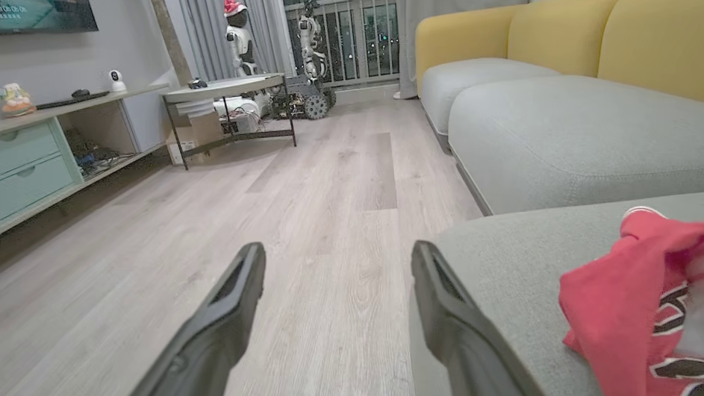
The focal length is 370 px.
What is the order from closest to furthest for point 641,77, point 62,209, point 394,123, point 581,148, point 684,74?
1. point 581,148
2. point 684,74
3. point 641,77
4. point 62,209
5. point 394,123

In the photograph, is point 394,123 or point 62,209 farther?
point 394,123

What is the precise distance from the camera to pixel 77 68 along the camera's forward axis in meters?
2.10

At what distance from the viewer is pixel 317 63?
322.4 centimetres

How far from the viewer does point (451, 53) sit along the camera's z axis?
2679mm

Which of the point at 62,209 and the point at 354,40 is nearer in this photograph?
the point at 62,209

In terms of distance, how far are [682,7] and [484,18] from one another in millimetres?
1627

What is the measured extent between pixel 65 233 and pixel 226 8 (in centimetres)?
236.9

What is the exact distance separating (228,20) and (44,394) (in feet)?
10.22

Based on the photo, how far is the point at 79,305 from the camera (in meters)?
1.09

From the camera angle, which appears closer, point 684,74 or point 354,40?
point 684,74

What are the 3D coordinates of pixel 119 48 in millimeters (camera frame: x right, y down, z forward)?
(-1587, -1018, 2442)

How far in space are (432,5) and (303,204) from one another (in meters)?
2.50

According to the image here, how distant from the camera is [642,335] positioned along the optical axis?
22.0 centimetres

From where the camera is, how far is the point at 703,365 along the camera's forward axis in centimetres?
21.5

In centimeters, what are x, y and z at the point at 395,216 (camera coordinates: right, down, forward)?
(15.6, 6.9, 135.7)

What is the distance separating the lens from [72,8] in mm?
2021

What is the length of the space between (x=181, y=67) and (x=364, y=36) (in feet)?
5.92

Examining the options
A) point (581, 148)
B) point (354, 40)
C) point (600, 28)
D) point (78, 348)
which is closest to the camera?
point (581, 148)

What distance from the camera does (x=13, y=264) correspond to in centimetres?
141.3

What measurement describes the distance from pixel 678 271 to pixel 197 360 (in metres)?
0.28

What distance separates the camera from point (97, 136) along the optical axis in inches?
82.08

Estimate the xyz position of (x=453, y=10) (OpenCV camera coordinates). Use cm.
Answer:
(85.8, -158.2, 316.0)
